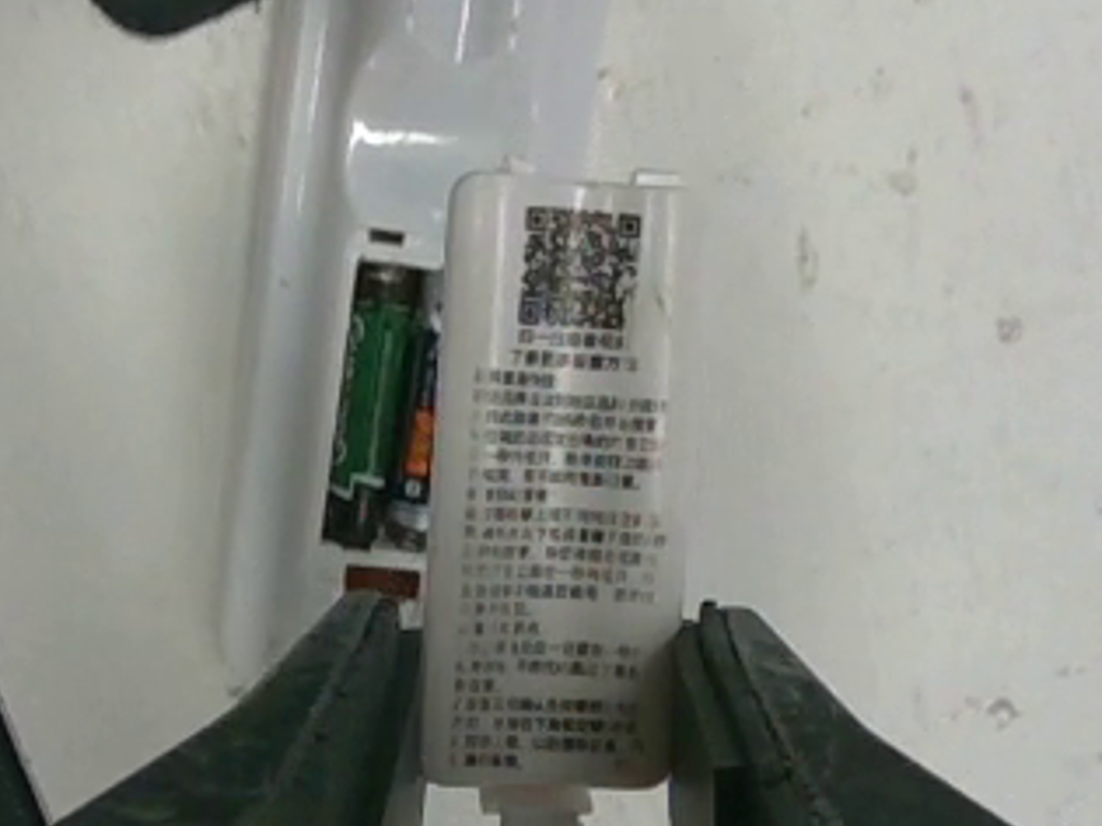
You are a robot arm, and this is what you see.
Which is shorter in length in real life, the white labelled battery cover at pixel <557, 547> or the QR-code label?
QR-code label
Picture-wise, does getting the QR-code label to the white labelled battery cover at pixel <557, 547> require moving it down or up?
down
